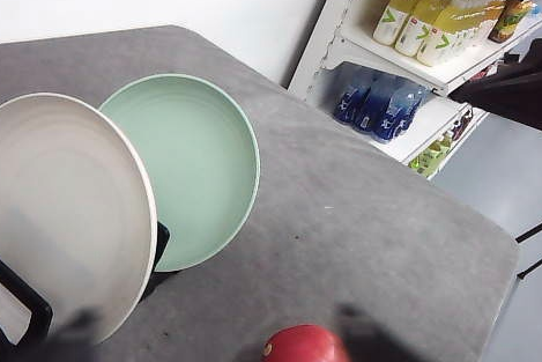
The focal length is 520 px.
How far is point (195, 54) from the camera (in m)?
1.071
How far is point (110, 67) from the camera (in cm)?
89.8
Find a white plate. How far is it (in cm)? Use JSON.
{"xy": [49, 186], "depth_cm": 44.0}
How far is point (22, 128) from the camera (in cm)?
44.1
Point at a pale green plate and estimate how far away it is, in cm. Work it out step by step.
Pixel: (193, 138)
Opposite edges: (161, 74), (221, 249)
Apparent size = √((221 − 161)² + (249 − 74)²) = 185 px
True size ≈ 19.5 cm
Distance = focal length × true size ÷ apparent size = 520 × 19.5 ÷ 185 = 54.8 cm
